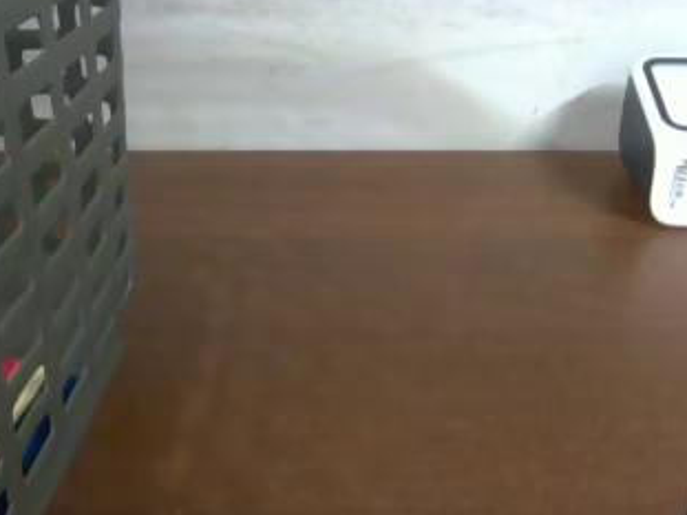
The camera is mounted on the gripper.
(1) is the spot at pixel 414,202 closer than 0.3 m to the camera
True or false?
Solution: false
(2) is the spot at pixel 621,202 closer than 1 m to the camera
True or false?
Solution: true
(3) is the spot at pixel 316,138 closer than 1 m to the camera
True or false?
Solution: true
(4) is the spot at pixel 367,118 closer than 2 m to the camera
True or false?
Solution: true
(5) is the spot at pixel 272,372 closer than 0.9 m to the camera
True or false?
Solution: true
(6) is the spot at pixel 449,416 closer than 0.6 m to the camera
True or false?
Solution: true
